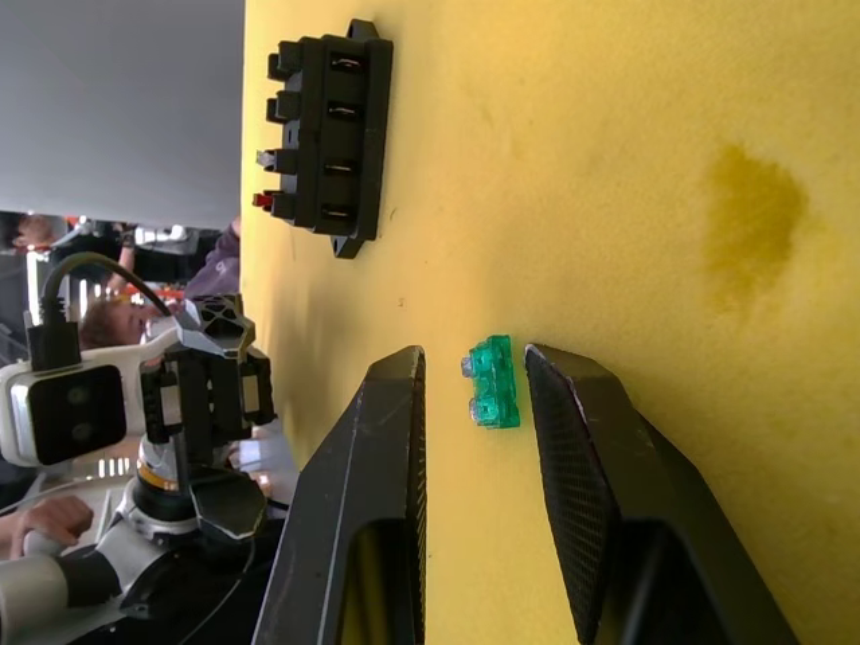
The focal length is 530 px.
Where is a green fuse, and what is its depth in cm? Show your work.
Pixel: (493, 383)
Opposite edges: (485, 339), (495, 428)
Size in the image = √((495 - 485)² + (428 - 339)²) = 90 px
Physical size ≈ 1.8 cm
Distance = focal length × physical size / size in the image = 530 × 1.8 / 90 = 10.6 cm
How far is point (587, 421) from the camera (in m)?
0.072
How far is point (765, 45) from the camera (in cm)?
6.1
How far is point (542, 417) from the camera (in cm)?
9.6
